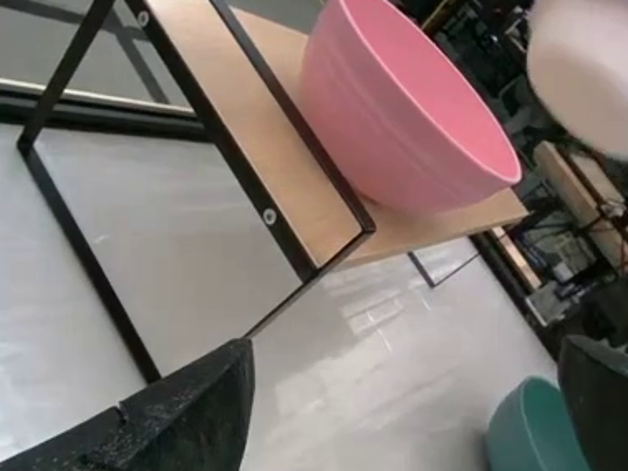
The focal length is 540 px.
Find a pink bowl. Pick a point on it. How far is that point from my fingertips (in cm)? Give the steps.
Where the fingertips would meet: at (409, 363), depth ≈ 11.0 cm
Pink bowl: at (403, 115), depth ≈ 24.6 cm
Ahead = object depth - fingertip depth = 24.6 - 11.0 = 13.6 cm
Right of the fingertips ≈ 1.0 cm
Down from the fingertips ≈ -8.9 cm
Straight-line distance = sqrt(ahead^2 + right^2 + down^2) = sqrt(13.6^2 + 1.0^2 + (-8.9)^2) = 16.3 cm
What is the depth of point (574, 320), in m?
0.785
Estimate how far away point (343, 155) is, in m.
0.270
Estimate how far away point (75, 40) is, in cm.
31.4
